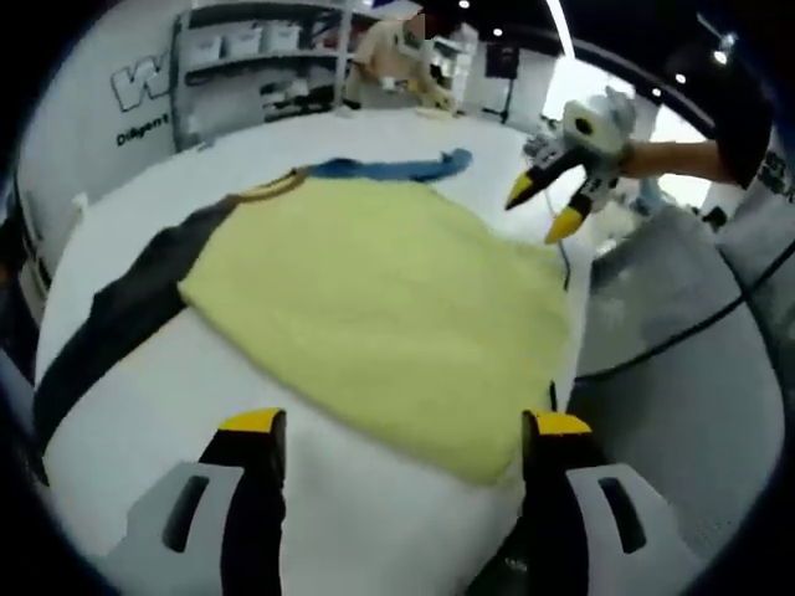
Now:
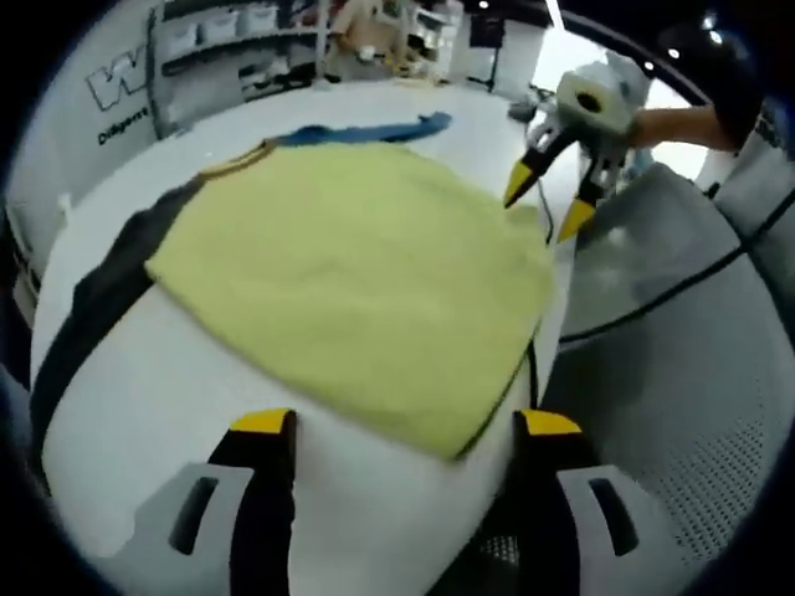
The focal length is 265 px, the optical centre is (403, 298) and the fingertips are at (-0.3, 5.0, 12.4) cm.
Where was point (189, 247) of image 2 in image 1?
[221, 272]
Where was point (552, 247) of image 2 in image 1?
[568, 292]
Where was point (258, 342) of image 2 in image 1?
[294, 371]
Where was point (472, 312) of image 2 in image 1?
[497, 355]
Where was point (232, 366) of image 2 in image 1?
[268, 392]
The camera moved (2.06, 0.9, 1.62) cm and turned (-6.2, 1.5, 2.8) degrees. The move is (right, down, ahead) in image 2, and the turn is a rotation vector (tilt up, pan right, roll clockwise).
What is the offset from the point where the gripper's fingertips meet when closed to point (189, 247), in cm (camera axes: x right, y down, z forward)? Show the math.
In image 1: (221, 272)
Lens distortion: too large to triangulate
Estimated depth ≈ 18.1 cm
Right of the camera ≈ -19.6 cm
Down from the camera ≈ -4.7 cm
From the fingertips = (right, down, depth) - fingertips = (-19.6, -4.7, 18.1) - (-0.3, 5.0, 12.4) = (-19.3, -9.7, 5.7) cm
If I closed now, would that point be between the fingertips? no
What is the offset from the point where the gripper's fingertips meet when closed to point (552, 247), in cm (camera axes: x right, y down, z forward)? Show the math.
In image 1: (568, 292)
Lens distortion: too large to triangulate
Estimated depth ≈ 23.6 cm
Right of the camera ≈ 15.2 cm
Down from the camera ≈ -5.2 cm
From the fingertips = (right, down, depth) - fingertips = (15.2, -5.2, 23.6) - (-0.3, 5.0, 12.4) = (15.5, -10.2, 11.2) cm
If I closed now, would that point be between the fingertips? no
